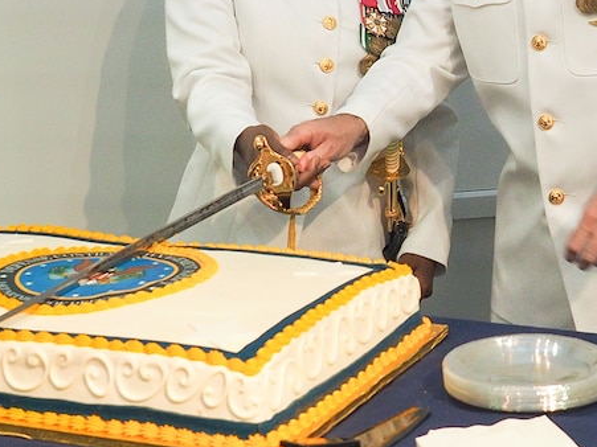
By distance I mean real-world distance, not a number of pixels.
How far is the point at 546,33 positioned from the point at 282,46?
47 centimetres

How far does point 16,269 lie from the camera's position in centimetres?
176

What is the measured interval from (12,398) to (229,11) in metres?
1.06

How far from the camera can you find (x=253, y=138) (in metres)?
2.12

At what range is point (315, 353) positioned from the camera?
151 centimetres

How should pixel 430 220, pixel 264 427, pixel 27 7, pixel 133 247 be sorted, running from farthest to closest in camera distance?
pixel 27 7 > pixel 430 220 > pixel 133 247 > pixel 264 427

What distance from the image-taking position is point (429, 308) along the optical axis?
10.0ft

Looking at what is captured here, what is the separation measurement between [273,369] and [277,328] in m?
0.08

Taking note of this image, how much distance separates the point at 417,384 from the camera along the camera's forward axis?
1.61 meters

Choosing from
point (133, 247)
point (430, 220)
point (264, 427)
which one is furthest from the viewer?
point (430, 220)

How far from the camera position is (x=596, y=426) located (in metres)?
1.45

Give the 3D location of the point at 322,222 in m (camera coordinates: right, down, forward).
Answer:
(0.04, 0.00, 2.41)

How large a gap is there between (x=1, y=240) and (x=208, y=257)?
32 centimetres

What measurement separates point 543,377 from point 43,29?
168cm

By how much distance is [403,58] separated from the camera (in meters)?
2.31

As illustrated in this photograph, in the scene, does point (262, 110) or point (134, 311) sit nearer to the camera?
point (134, 311)

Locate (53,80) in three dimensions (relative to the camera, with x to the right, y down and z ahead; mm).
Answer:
(-513, -302, 2928)

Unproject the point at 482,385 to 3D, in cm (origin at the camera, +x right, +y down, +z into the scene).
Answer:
(20, 17, 150)

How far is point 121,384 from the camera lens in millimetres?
1447

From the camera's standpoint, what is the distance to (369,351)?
162 centimetres

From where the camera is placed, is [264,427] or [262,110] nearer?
[264,427]

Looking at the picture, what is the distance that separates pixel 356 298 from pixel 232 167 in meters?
0.62

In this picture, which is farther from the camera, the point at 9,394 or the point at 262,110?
the point at 262,110
